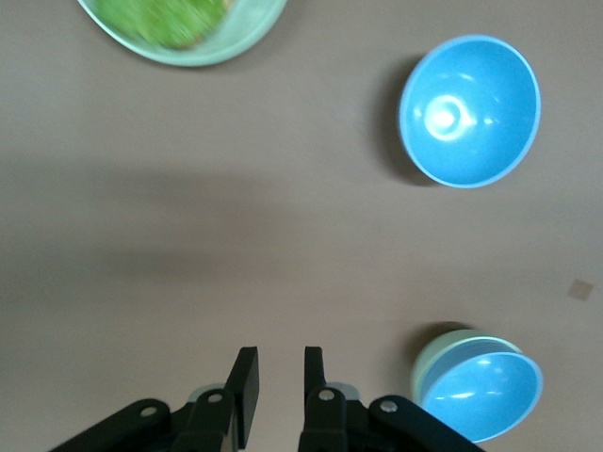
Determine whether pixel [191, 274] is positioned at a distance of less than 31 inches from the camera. yes
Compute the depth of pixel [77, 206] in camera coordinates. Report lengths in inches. 14.7 inches
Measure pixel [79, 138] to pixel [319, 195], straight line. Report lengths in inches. 9.8 inches
